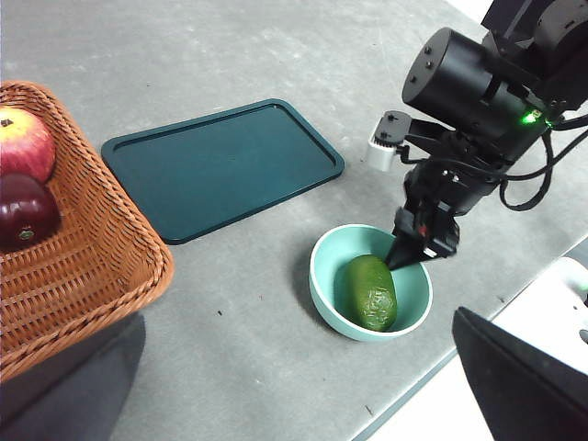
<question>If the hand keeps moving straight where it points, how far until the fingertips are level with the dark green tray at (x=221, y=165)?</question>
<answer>15.2 inches.</answer>
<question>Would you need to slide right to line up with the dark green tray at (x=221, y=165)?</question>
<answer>No.</answer>
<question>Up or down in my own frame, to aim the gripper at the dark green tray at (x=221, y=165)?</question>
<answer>Down.</answer>
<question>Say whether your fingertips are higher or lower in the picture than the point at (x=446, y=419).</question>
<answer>Higher.</answer>
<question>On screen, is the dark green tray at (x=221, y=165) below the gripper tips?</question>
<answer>No.</answer>
